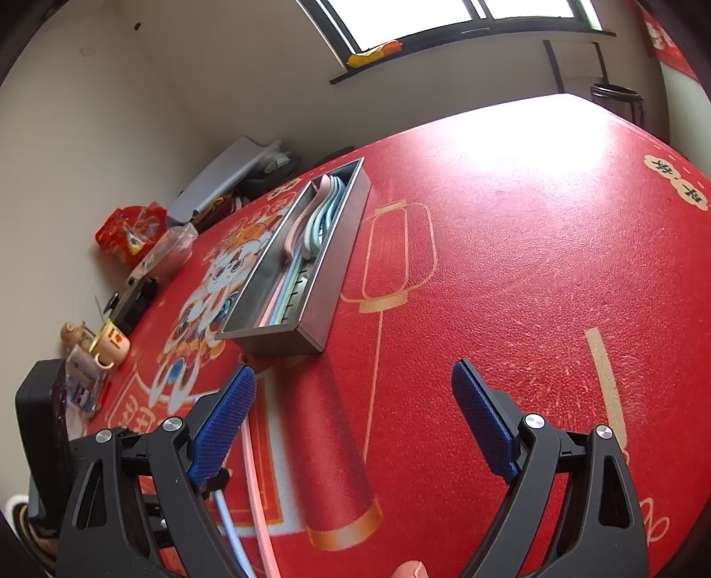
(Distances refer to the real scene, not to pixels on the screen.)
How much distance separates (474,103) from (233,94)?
45.66 inches

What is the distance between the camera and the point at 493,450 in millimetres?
68

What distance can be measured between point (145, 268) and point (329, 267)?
0.680m

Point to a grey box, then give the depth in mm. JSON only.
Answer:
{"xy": [218, 178], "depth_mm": 1071}

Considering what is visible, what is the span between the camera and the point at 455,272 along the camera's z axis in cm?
19.0

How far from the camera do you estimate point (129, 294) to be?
59.2 centimetres

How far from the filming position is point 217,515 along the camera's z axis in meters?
0.135

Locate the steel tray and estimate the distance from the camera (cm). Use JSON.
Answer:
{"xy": [285, 343], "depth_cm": 19.9}

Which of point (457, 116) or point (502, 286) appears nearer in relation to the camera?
point (502, 286)

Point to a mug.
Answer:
(113, 347)

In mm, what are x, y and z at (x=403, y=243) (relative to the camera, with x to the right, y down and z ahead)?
(48, -47, 243)

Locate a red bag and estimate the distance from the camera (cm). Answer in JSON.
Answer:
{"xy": [129, 231], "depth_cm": 69.4}

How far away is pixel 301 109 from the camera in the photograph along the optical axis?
42.29 inches

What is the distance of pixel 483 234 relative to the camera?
0.659 ft

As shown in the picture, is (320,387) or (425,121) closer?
(320,387)

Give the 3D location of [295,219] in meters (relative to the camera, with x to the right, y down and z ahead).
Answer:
(-0.069, -0.097, 0.336)

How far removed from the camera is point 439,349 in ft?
0.514

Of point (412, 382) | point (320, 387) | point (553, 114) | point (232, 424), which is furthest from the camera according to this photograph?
point (553, 114)

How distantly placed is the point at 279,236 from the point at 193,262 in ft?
1.432

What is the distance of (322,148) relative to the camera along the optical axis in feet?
3.975

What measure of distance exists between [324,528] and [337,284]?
186mm
